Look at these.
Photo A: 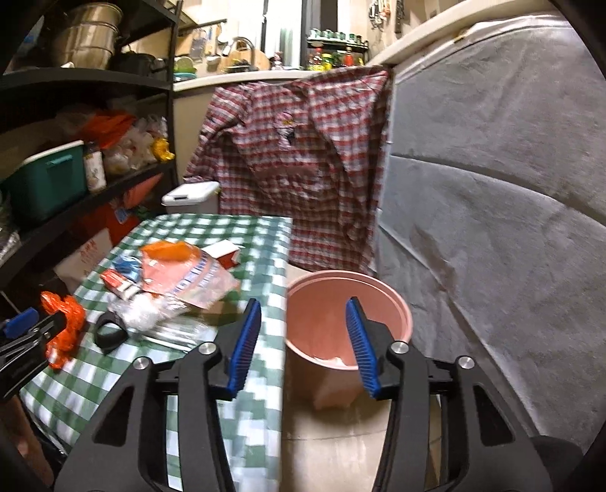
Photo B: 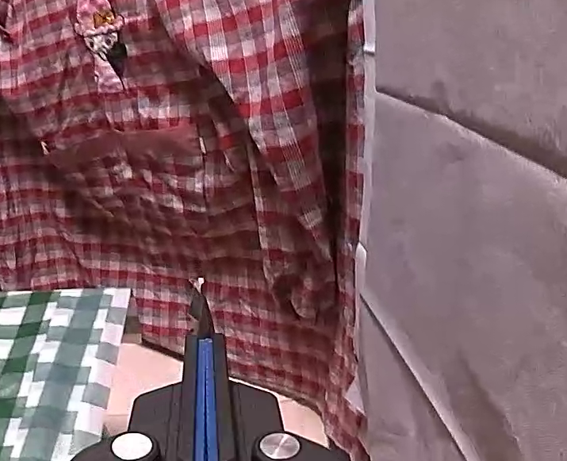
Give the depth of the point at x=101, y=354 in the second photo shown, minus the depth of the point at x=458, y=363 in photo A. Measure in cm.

37.0

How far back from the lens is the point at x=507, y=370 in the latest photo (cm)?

23.0

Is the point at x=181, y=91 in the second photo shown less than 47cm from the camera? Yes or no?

no

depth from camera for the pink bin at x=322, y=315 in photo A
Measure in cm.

54.1

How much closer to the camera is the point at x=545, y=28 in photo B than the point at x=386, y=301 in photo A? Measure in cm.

28.3

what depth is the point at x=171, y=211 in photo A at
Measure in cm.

80.5

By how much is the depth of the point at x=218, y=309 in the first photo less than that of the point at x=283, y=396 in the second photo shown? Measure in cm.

43.1

